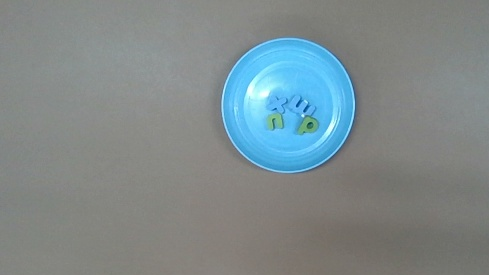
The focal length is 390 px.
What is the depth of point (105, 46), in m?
0.594
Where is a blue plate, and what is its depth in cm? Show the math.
Pixel: (288, 93)
Endpoints: (288, 38), (288, 172)
Size in pixels = 172 − 38 = 134 px
True size ≈ 19.9 cm
Distance from the camera = focal length × true size ÷ size in pixels = 390 × 19.9 ÷ 134 = 57.9 cm
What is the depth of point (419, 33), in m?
0.582
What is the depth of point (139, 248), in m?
0.648
